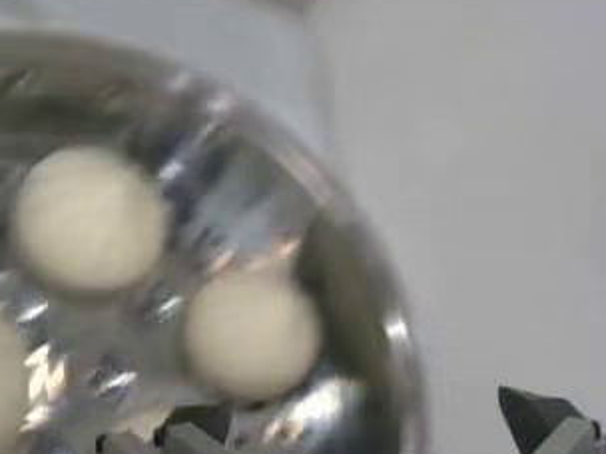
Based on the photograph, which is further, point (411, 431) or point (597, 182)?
point (597, 182)

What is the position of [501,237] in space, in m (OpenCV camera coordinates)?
(0.170, 0.010, 0.555)

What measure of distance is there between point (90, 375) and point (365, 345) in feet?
0.487

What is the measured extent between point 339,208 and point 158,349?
131 mm

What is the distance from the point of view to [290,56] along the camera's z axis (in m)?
0.806

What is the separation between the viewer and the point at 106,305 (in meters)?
0.346

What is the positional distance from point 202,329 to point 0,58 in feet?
0.534

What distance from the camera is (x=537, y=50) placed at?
21.99 inches

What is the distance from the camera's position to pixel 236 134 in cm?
38.0

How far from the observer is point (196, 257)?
390 mm

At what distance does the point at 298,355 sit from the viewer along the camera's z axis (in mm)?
352

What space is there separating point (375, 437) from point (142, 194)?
0.176 meters

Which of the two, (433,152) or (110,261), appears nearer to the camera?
(110,261)

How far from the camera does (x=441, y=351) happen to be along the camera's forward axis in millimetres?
586

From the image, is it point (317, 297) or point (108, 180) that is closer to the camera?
point (108, 180)

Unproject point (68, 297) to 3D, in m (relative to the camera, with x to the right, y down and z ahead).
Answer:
(-0.117, 0.036, 0.336)

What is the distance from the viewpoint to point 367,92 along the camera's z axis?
737mm

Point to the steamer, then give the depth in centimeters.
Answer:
[385, 319], 36.9 centimeters
